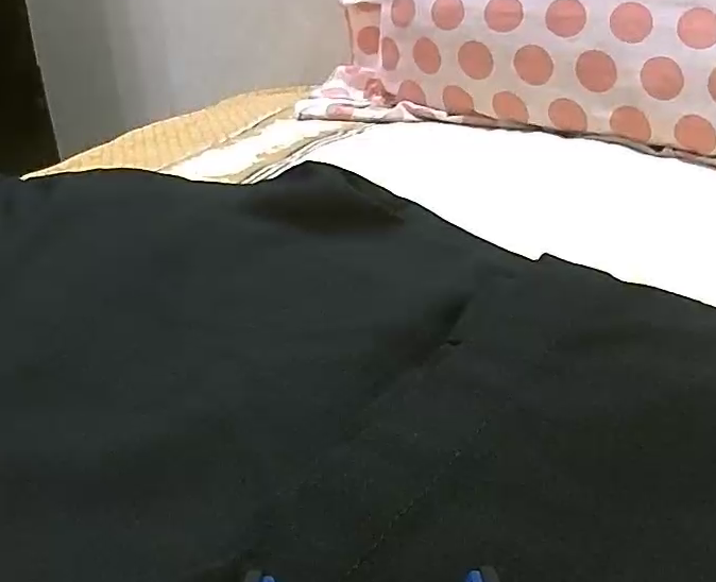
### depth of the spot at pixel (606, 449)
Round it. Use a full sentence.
Measured from the camera, the spot at pixel (606, 449) is 14 centimetres away.

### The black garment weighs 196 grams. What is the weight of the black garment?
196 grams

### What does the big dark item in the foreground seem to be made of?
It seems to be made of woven fabric with stitched seams.

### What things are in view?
Black garment, white sheet, polka-dot fabric item, yellowish woven mat, grey wall, gripper tips

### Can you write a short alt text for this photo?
A black garment lies spread out in front of a white surface and a polka-dot cloth item.

